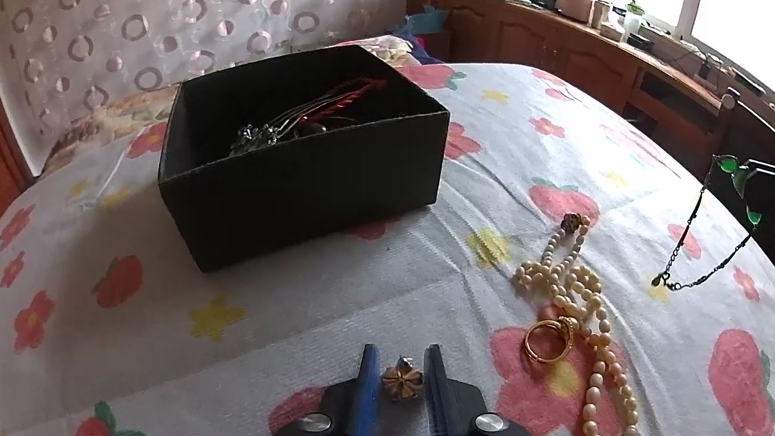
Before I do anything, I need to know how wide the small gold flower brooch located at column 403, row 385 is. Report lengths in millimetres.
14
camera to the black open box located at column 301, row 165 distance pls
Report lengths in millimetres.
131
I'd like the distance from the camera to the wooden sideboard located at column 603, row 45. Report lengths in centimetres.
94.9
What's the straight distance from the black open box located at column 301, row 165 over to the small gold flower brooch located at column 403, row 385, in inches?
3.6
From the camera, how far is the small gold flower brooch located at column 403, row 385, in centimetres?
12.0
